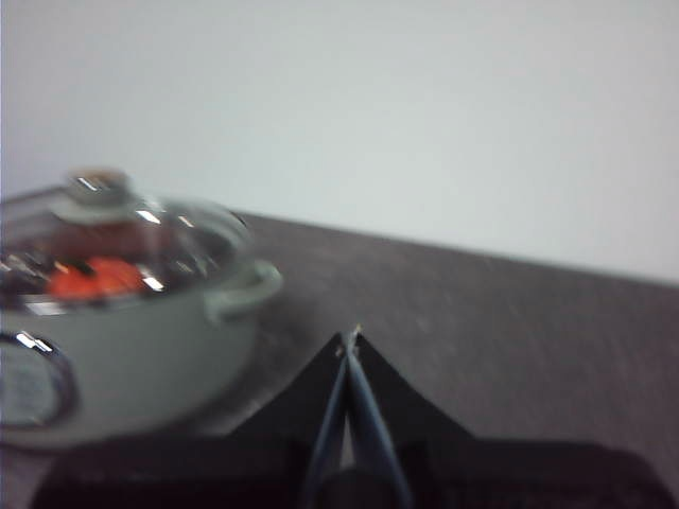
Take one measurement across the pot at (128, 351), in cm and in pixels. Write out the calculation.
Physical size ≈ 19.6 cm
Edge pixels: (141, 192), (141, 432)
Apparent size = 432 - 192 = 240 px
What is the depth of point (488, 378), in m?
0.48
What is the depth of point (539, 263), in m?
0.76
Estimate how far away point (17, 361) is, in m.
0.30
